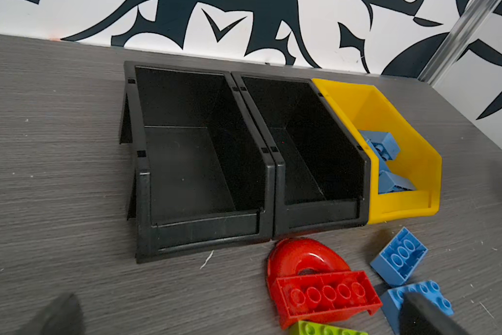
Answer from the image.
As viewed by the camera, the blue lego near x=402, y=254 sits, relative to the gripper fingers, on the right.
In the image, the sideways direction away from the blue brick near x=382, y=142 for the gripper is left.
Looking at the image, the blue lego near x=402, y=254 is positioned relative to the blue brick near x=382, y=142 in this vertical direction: down.
